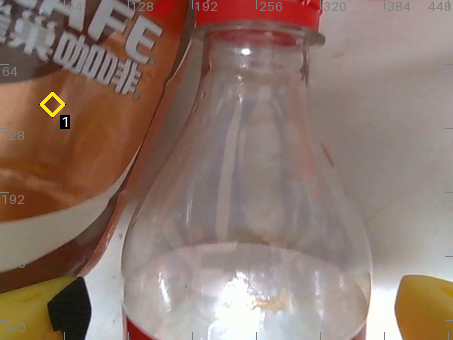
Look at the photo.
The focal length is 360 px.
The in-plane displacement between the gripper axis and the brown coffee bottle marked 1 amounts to 4.0cm to the left and 5.0cm up.
